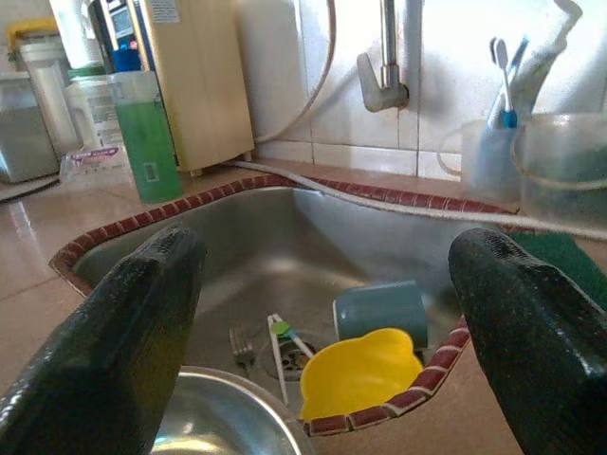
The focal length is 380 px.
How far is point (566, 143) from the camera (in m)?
0.31
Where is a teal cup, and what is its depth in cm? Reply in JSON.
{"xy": [380, 308], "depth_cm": 41.1}
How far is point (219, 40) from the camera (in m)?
0.61
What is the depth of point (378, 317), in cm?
40.6
